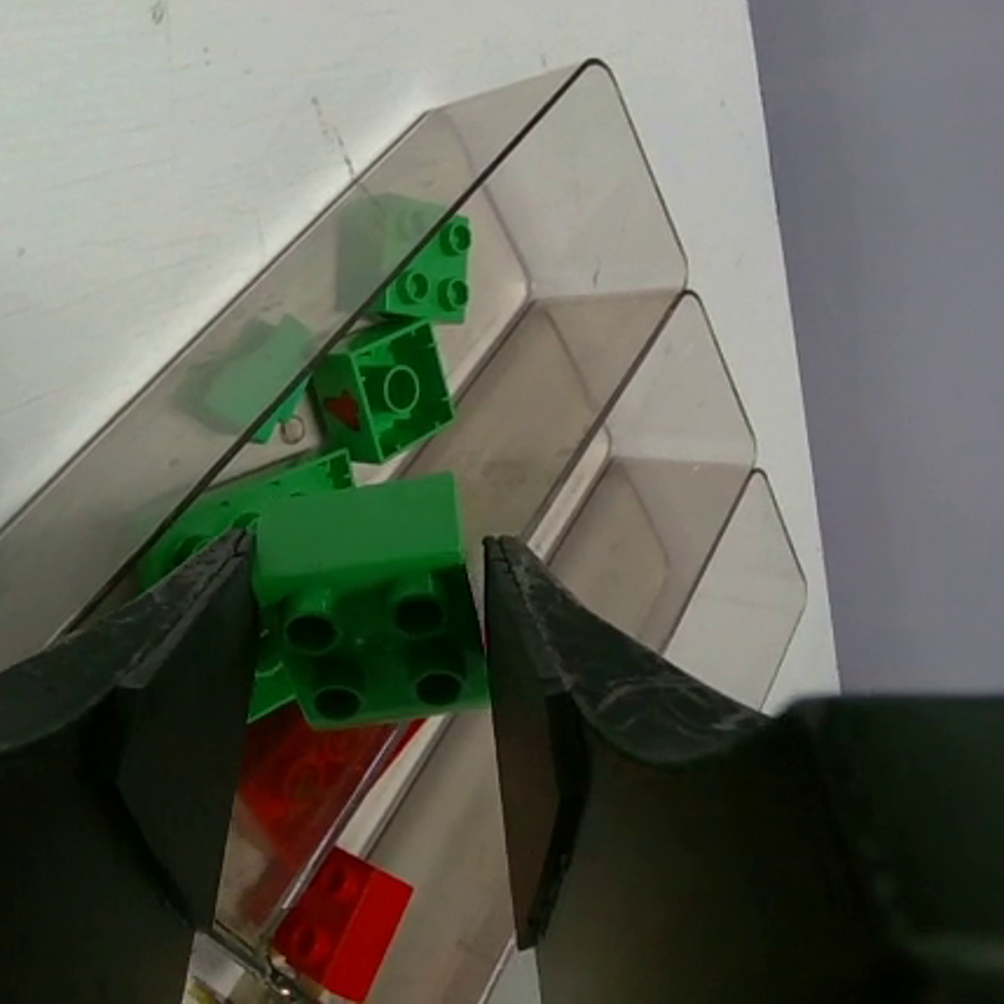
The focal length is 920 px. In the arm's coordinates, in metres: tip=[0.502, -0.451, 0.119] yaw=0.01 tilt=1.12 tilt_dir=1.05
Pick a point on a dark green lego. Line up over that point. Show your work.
Dark green lego: at (368, 595)
Going straight down, the gripper lands at: (370, 554)
Offset right in the image ≈ -0.007 m
Offset up in the image ≈ -0.005 m
Image right, in the arm's axes = (cos(yaw), sin(yaw)) = (cos(0.01), sin(0.01)) = (1.000, 0.010)
Image up, in the arm's axes = (-sin(yaw), cos(yaw)) = (-0.010, 1.000)
Move = offset right × image right + offset up × image up = -0.007 × (1.000, 0.010) + (-0.005) × (-0.010, 1.000) = (-0.007, -0.005) m
Target = tip + move = (0.502, -0.451) + (-0.007, -0.005) = (0.495, -0.456) m
Distance to move = √((-0.007)² + (-0.005)²) = 0.009 m
Already lined up (within 0.02 m)? 0.009 < 0.02, so yes
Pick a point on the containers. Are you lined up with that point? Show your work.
Containers: at (611, 139)
Going straight down, the gripper lands at: (370, 554)
Offset right in the image ≈ 0.128 m
Offset up in the image ≈ 0.107 m
Image right, in the arm's axes = (cos(yaw), sin(yaw)) = (cos(0.01), sin(0.01)) = (1.000, 0.010)
Image up, in the arm's axes = (-sin(yaw), cos(yaw)) = (-0.010, 1.000)
Move = offset right × image right + offset up × image up = 0.128 × (1.000, 0.010) + 0.107 × (-0.010, 1.000) = (0.127, 0.108) m
Target = tip + move = (0.502, -0.451) + (0.127, 0.108) = (0.629, -0.343) m
Distance to move = √(0.127² + 0.108²) = 0.167 m
Lined up (within 0.02 m)? 0.167 ≥ 0.02, so no
